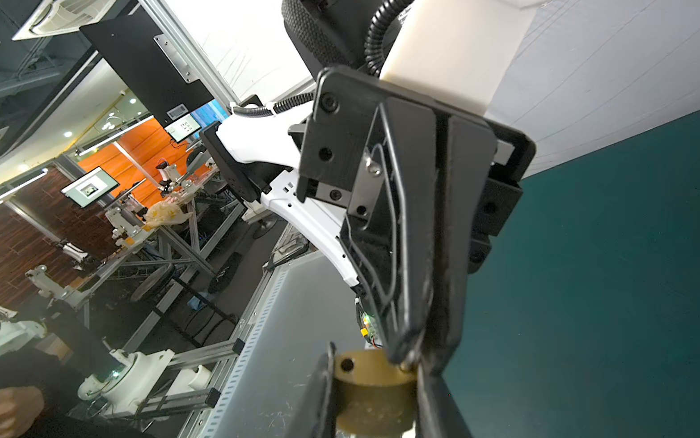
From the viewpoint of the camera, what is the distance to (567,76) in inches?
20.98

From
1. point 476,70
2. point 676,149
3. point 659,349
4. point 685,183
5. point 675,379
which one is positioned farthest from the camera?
point 676,149

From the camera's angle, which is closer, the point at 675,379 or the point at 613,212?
the point at 675,379

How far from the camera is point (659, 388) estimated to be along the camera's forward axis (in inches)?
11.86

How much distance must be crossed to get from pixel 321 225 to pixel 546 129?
51.4cm

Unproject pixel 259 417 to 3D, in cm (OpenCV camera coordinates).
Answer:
(-16.3, 34.3, 60.5)

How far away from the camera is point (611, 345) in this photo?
1.147 feet

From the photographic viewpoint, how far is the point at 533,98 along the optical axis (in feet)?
1.866

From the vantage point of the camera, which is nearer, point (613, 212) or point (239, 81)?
point (613, 212)

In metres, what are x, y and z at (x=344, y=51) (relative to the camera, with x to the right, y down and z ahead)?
(-0.002, -0.095, 0.176)

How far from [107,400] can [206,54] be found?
841 millimetres

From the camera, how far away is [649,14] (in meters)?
0.450

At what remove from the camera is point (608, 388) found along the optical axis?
0.327 meters

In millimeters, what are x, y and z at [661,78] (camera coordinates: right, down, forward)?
(582, -245, 496)

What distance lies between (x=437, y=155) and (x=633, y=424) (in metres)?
0.392

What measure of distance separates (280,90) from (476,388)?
65.0cm

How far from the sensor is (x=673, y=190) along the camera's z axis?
1.392 feet

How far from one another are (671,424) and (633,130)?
524 mm

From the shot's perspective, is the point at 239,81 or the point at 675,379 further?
the point at 239,81

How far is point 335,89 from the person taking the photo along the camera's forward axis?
0.115 m

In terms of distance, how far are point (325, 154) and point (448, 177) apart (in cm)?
6.3

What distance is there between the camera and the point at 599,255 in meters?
0.427

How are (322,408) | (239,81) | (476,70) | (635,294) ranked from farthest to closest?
(239,81)
(635,294)
(476,70)
(322,408)
